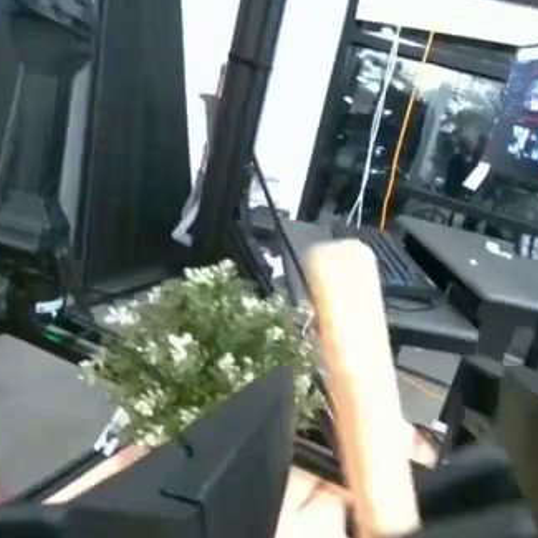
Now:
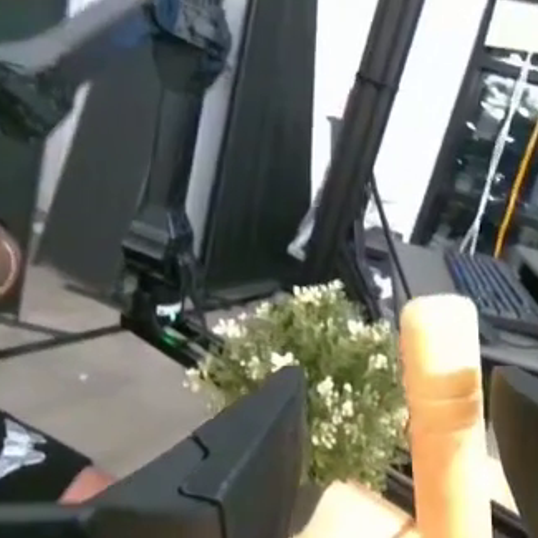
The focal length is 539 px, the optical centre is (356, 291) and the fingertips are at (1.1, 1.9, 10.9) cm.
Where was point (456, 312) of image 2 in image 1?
[355, 257]
